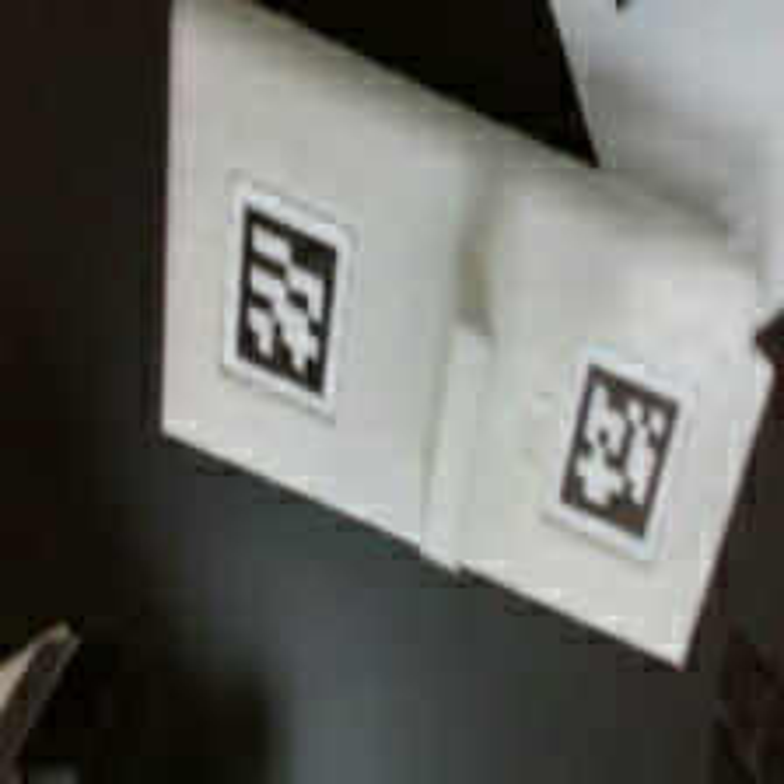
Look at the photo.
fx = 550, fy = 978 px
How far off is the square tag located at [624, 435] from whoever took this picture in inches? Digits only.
4.7
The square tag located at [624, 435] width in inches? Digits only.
1.0
